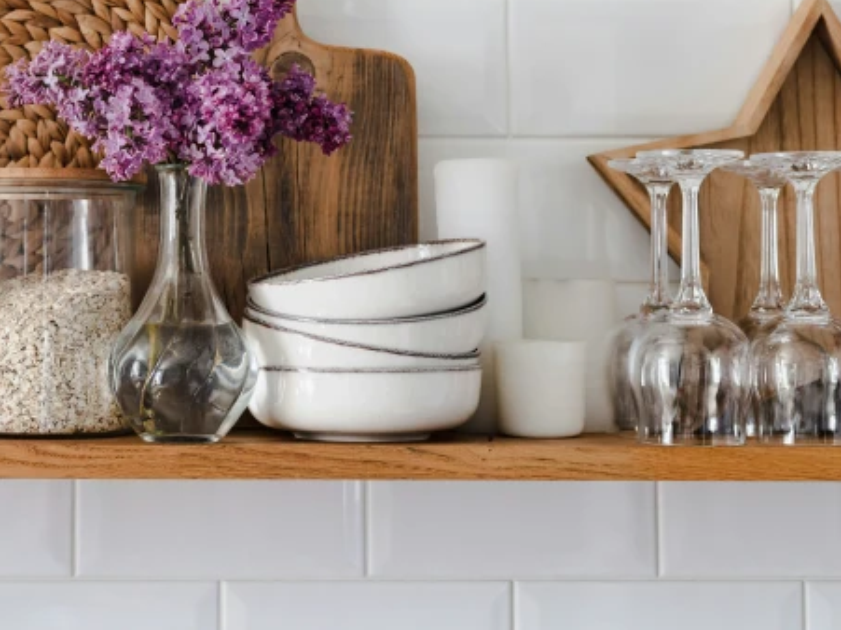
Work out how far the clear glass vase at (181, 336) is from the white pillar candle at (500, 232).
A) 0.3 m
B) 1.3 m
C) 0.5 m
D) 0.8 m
A)
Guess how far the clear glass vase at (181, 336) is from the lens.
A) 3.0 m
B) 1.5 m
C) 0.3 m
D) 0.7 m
B)
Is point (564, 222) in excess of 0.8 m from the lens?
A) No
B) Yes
B)
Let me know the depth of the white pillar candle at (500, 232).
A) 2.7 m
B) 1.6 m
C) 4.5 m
B)
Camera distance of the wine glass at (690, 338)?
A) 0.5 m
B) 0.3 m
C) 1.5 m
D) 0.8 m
C)
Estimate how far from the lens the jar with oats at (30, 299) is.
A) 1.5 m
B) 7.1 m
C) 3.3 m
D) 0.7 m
A)
